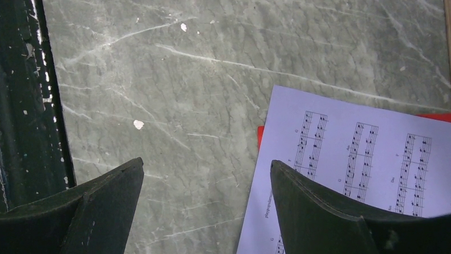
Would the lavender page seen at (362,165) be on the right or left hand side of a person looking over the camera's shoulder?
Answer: right
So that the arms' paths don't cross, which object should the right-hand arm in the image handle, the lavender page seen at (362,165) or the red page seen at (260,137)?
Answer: the lavender page
